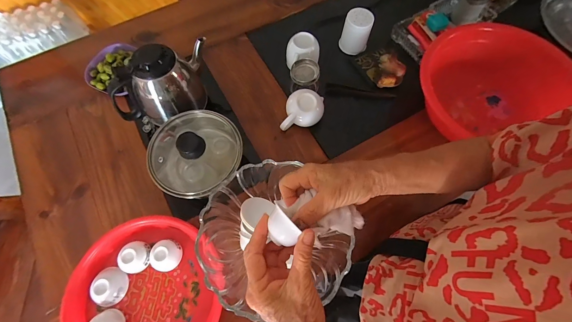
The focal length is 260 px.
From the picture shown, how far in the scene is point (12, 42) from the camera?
1131mm

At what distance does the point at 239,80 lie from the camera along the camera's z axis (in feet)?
2.05

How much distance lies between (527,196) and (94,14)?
1.82 m

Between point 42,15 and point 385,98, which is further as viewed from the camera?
point 42,15

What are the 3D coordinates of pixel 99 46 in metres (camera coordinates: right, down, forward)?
(-0.471, -0.290, 0.667)

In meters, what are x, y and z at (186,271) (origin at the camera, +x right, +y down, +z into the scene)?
(-0.177, 0.197, 0.471)

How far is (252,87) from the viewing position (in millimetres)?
612

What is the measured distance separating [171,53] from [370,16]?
434 mm

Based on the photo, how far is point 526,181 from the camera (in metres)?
0.24

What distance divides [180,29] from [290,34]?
283mm

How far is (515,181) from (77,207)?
0.69 meters

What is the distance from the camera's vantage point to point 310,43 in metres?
0.58

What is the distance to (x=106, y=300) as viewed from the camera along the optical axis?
0.44 meters

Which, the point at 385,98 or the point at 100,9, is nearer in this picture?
the point at 385,98

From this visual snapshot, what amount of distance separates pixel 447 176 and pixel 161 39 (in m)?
0.72

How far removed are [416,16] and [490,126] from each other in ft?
0.98

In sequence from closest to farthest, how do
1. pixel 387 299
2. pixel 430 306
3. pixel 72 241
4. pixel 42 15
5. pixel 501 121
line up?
1. pixel 430 306
2. pixel 387 299
3. pixel 72 241
4. pixel 501 121
5. pixel 42 15

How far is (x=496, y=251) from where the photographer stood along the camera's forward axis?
0.740 ft

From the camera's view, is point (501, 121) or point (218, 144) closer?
point (218, 144)

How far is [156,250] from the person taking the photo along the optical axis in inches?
17.96

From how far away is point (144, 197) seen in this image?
20.42 inches

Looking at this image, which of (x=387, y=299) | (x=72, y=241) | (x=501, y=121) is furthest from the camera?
(x=501, y=121)

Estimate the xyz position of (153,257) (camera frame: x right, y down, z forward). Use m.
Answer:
(-0.230, 0.167, 0.457)
